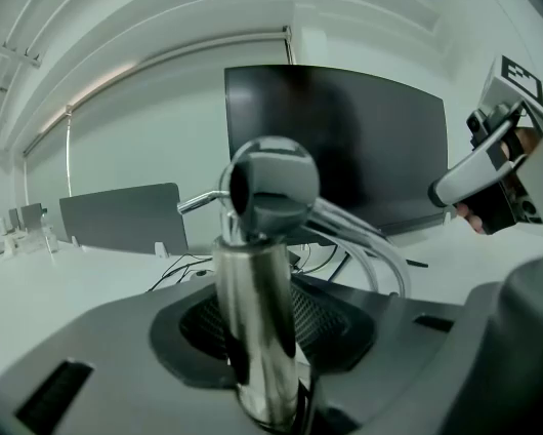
Let me know the depth of the surface at 194,186. (Unit: mm) Roughly is fine.

About 688 millimeters.

Depth check: which is nearer the camera, the surface at 179,140 or the surface at 404,208?

The surface at 404,208.

Camera-wise, the surface at 319,139 or the surface at 204,117, which is closer?

The surface at 319,139.

i need the depth for the surface at 345,108
(Unit: mm) Roughly is fine.

About 242 millimeters.

